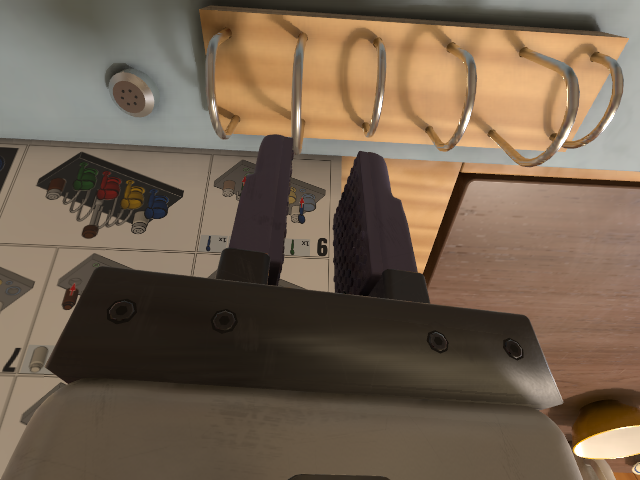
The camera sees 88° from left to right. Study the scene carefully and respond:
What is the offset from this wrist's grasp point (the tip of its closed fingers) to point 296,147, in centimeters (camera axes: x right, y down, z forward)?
(-1.1, -2.8, 4.9)

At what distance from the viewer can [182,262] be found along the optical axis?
0.804 ft

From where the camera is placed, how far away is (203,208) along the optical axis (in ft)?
0.857

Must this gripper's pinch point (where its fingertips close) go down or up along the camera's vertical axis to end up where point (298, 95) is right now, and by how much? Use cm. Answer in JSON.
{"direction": "up", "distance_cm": 4.7}

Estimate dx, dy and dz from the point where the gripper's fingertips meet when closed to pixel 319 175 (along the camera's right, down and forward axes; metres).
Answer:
(0.001, -0.032, 0.147)

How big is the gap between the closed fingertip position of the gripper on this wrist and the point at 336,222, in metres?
0.018

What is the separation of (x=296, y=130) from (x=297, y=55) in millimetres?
35

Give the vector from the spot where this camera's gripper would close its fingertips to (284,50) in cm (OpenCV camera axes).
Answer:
(-2.1, -9.6, 7.7)

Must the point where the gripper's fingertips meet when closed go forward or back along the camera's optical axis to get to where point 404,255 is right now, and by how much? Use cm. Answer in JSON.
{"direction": "back", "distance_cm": 4.0}

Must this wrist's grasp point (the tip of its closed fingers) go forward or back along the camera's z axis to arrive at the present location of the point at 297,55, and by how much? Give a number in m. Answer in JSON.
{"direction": "forward", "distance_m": 0.032}

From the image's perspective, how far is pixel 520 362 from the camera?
0.070 m

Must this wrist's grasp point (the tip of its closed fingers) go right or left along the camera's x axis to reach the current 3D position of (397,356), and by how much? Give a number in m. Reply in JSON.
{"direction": "right", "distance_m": 0.017}

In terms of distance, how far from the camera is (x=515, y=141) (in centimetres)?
24.4

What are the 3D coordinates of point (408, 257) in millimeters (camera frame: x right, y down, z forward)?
(24, 5, 90)

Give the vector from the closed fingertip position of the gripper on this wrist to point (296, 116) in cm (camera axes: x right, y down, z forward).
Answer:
(-1.0, -3.9, 3.4)

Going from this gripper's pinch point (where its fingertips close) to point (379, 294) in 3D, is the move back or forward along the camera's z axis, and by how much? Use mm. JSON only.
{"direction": "back", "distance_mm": 45}

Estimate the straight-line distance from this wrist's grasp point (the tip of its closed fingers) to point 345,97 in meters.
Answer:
0.122

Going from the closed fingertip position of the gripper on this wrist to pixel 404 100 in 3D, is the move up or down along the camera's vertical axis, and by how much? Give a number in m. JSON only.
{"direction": "up", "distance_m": 0.073}
